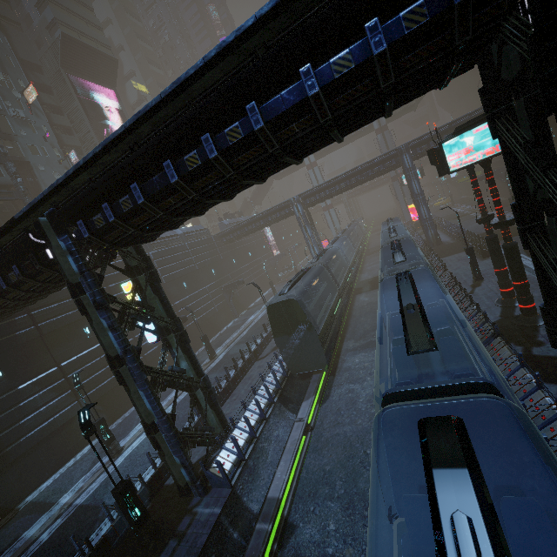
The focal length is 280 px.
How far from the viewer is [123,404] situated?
893 inches

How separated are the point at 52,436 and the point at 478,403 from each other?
24101 mm

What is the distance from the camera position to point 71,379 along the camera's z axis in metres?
19.9

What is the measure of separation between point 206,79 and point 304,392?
51.8ft

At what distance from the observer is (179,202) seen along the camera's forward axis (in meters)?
8.17

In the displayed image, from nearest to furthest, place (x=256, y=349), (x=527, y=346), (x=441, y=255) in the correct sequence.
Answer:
(x=527, y=346), (x=256, y=349), (x=441, y=255)

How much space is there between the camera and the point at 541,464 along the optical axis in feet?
14.4

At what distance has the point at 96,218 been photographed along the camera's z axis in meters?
8.77

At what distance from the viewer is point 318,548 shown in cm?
871

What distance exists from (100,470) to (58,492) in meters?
2.34

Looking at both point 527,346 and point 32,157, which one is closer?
point 527,346

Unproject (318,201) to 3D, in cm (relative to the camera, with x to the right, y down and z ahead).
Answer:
(523, -996, 3600)

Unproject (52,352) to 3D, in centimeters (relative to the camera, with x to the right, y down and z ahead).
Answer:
(-1588, 523, 1958)

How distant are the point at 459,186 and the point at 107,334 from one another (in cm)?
7766

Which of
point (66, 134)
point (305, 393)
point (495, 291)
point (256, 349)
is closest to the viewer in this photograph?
point (305, 393)

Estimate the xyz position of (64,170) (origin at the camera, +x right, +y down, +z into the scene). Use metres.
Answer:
(-28.72, -14.57, 37.44)

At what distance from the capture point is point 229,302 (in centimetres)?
3853

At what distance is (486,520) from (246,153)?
7.32m

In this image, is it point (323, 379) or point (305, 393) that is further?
point (323, 379)

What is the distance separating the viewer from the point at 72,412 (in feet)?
63.6

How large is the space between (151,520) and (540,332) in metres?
17.4

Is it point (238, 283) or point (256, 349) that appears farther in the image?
point (238, 283)

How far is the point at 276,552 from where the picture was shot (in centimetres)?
899
